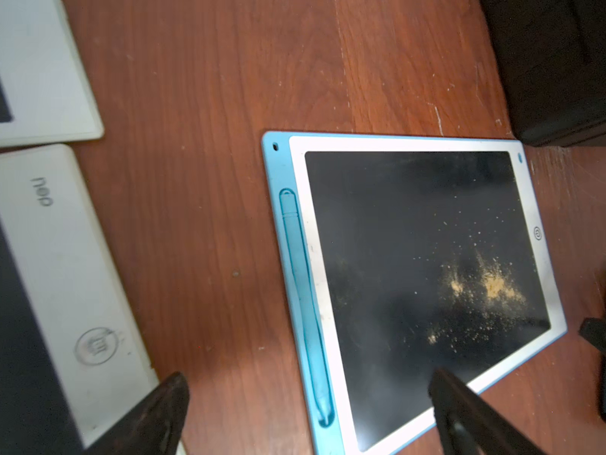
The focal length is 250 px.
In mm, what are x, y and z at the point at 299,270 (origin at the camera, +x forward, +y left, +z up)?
(148, 2, -24)

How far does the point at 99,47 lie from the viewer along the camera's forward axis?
0.128 meters

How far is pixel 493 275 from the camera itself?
0.217m

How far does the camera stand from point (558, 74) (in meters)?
0.218

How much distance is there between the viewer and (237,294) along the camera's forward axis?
0.133 metres

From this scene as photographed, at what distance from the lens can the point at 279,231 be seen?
0.479 feet

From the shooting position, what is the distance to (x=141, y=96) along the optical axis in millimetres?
131

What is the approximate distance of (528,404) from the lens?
0.686ft

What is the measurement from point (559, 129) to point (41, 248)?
1.253 feet

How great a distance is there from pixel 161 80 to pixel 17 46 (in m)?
0.053

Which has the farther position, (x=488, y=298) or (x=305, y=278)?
(x=488, y=298)

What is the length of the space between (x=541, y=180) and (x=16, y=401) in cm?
42.5

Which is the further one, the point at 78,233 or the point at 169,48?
the point at 169,48

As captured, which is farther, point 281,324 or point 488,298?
point 488,298

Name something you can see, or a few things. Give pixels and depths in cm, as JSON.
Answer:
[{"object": "blue stylus", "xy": [303, 300], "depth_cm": 14.5}]

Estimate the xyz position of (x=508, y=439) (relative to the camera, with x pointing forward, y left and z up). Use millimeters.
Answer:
(59, -50, -48)

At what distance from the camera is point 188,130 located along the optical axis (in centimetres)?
13.8

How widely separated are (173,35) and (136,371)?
0.158m
